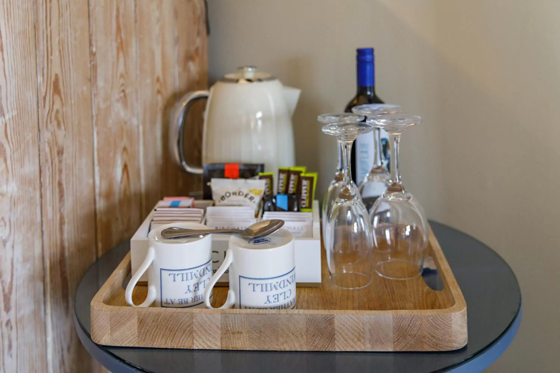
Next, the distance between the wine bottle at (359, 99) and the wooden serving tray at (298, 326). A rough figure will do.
18 in.
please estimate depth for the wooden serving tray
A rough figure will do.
37 in.
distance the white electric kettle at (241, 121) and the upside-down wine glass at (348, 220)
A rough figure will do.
12 in.
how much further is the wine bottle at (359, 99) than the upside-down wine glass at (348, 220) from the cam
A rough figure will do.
9 in.
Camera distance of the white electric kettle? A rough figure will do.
52 in.
